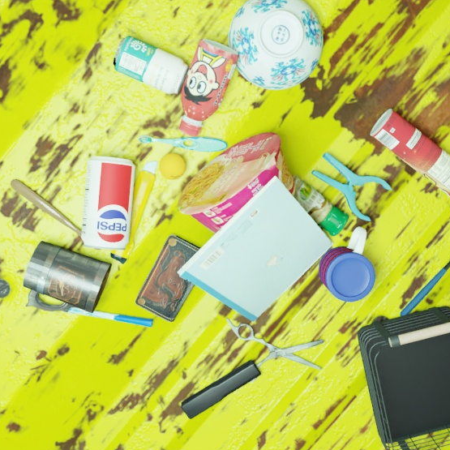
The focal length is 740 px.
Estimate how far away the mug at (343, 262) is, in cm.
114.2
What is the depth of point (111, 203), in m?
1.062
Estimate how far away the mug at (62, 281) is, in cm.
111.8
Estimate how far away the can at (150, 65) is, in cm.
108.6
